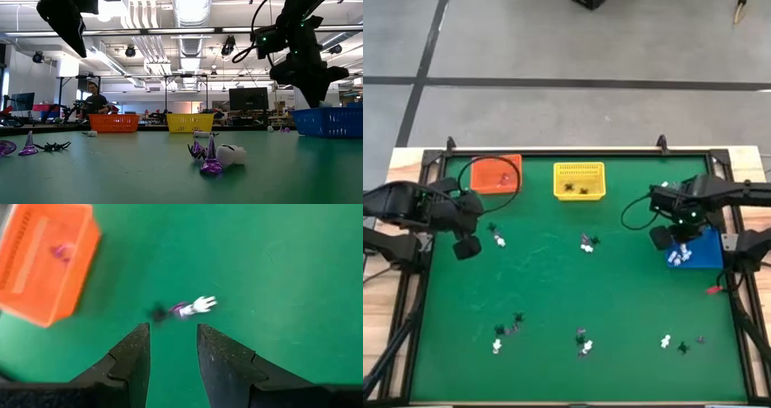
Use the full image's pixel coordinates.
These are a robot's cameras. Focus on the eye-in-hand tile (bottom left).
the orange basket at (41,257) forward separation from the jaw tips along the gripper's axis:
0.248 metres
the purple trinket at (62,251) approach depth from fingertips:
0.245 metres
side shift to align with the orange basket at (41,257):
0.175 metres left
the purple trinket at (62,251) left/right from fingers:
0.141 metres left
